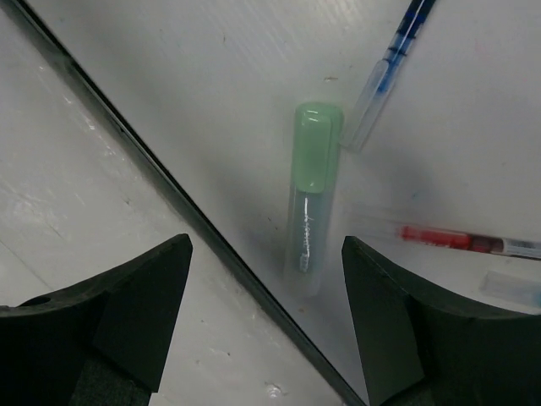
Prompt: In which direction and by how much should the end effector translate sideways to align with the blue pen, in centimetres?
Response: right by 6.0 centimetres

Prompt: Estimate how far the green highlighter sits to the left or right of the gripper tips. Report lengths in centimetres.
Response: right by 2.5 centimetres

Prompt: How far forward of the tool tip is the blue pen, along the tool axis, in centimetres?
Response: 7.4 centimetres

